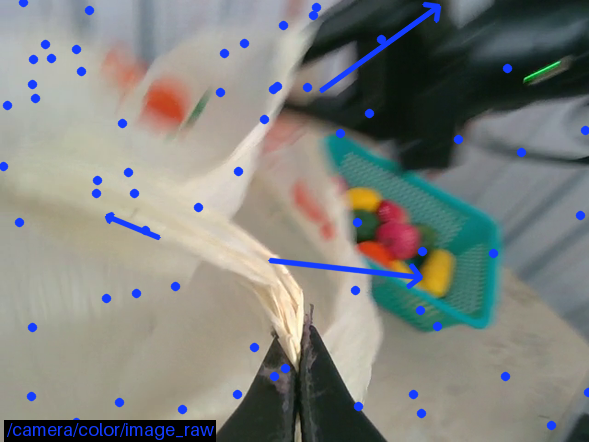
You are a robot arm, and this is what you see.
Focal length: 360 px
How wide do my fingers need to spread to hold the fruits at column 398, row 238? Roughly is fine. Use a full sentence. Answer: Width-wise, the fruits at column 398, row 238 comes in at 7 centimeters.
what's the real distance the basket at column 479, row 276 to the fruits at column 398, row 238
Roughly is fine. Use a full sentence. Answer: From the basket at column 479, row 276 to the fruits at column 398, row 238 it is 13 centimeters.
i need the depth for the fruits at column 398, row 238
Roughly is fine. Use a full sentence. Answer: Measured from the camera, the fruits at column 398, row 238 is 58 centimeters away.
